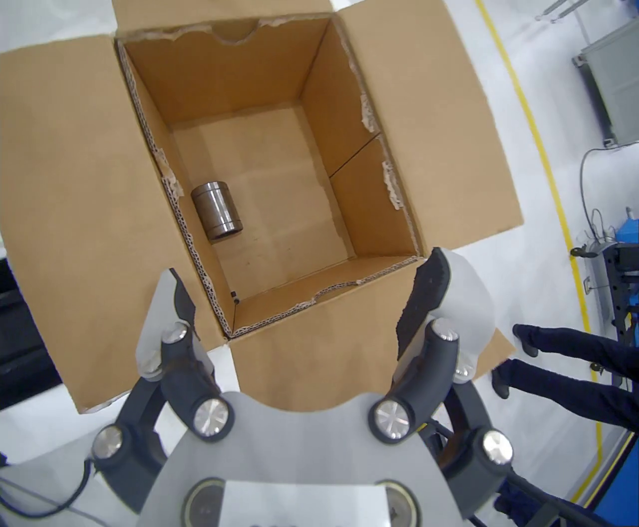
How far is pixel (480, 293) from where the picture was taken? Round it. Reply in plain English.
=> Somewhere near 3 in.
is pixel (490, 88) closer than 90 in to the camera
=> yes
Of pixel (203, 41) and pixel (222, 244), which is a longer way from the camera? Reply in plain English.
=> Pixel (222, 244) is the farther one.
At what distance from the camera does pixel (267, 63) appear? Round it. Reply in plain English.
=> That's 12 in.
